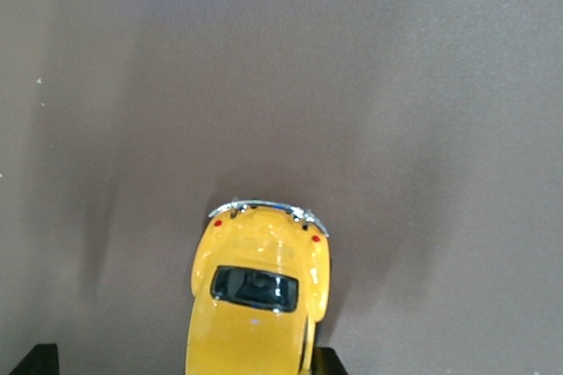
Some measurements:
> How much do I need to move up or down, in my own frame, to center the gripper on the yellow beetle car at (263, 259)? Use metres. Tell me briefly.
0.044 meters up relative to the gripper axis.
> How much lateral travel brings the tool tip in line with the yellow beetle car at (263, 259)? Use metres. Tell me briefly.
Just about 0.025 meters to the right.
